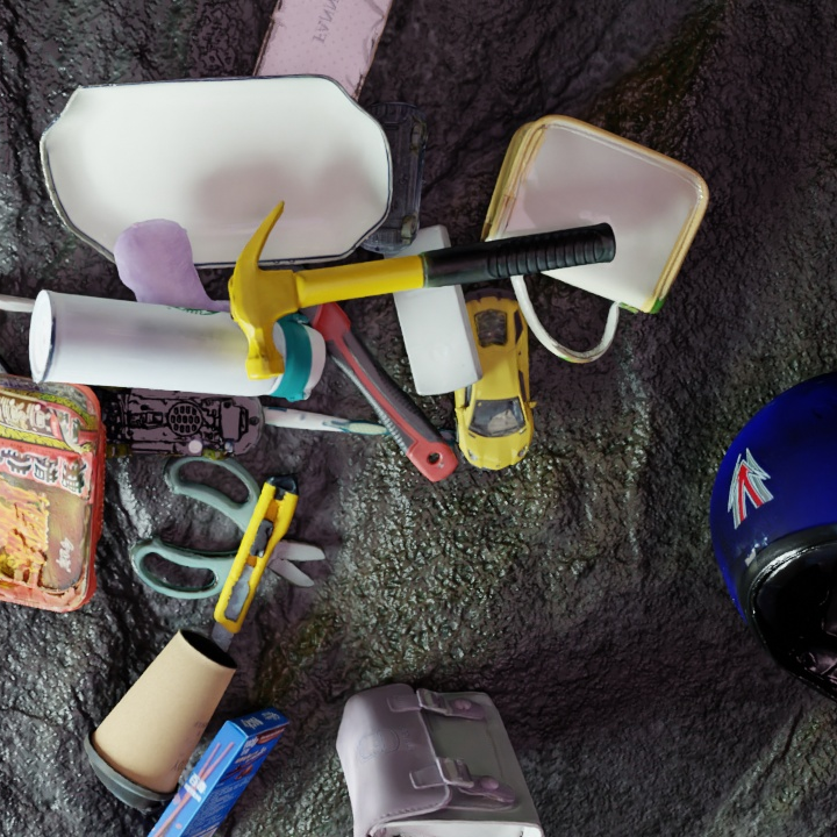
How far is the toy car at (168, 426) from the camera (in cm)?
88.8
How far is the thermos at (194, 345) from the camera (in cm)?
82.3
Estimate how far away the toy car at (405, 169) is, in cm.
86.2
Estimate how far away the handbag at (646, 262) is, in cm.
87.8
